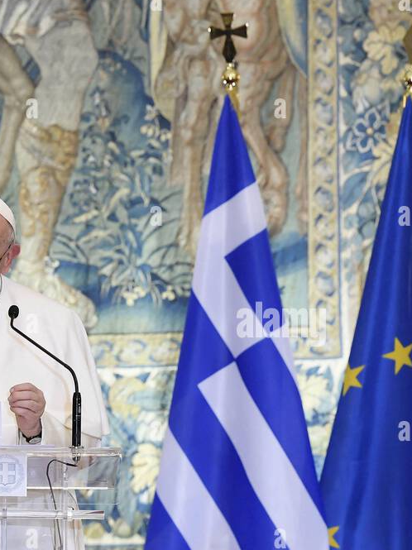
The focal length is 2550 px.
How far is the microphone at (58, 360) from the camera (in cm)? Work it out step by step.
Edge pixels: (10, 305), (82, 446)
Physical size parallel to the image plane ≈ 38.4 cm
Size in the image = √((82 - 10)² + (446 - 305)²) = 158 px
Depth = focal length × physical size / size in the image = 2550 × 38.4 / 158 = 619.7 cm
